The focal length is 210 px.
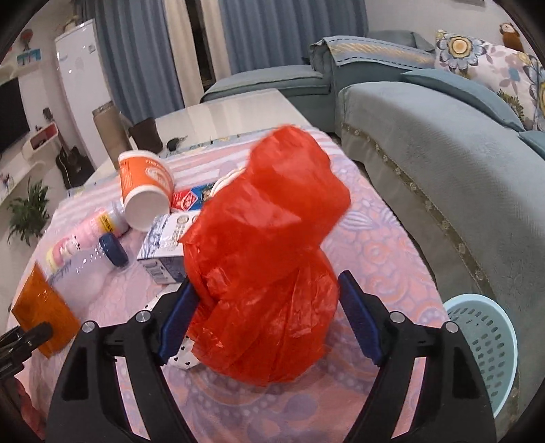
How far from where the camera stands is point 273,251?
0.08 meters

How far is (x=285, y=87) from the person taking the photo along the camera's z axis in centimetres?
97.4

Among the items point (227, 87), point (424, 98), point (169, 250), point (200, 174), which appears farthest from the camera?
point (227, 87)

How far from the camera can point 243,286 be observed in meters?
0.08

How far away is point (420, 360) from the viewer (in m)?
0.09

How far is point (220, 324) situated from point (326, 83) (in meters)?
1.24

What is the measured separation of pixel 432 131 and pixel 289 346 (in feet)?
1.85

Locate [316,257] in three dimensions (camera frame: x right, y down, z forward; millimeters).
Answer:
(19, 16, 91)

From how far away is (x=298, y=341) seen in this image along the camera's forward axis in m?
0.08

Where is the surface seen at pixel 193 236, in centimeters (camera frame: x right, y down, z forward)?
(-3.6, 0.7, 9.1)

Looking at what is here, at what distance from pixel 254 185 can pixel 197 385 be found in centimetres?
13.6

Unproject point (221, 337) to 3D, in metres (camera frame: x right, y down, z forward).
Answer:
(-0.022, 0.050, 0.079)

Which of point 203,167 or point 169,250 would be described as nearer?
point 169,250

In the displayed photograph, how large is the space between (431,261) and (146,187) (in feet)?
2.19

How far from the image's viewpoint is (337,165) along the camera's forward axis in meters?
0.26

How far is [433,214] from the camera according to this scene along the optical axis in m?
0.45

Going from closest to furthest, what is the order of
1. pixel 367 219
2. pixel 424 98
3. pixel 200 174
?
pixel 367 219 → pixel 200 174 → pixel 424 98

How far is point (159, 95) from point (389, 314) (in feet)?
8.06

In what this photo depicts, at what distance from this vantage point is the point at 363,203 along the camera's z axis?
0.670 feet

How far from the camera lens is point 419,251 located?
0.56m

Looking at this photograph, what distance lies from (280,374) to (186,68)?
2361 mm

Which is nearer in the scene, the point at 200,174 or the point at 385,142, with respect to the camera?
the point at 200,174
